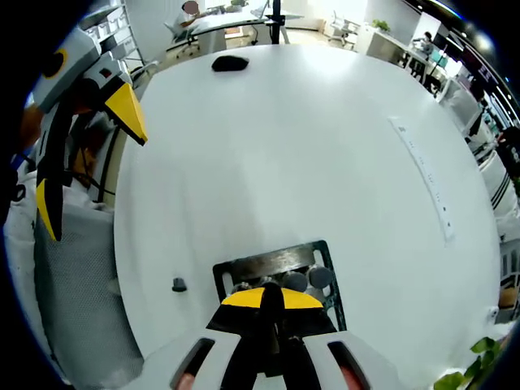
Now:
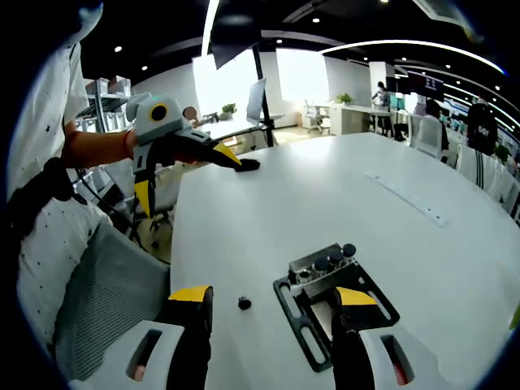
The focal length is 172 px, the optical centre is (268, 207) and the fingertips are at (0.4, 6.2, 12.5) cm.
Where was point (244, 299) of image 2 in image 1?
[180, 282]
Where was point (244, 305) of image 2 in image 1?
[178, 289]
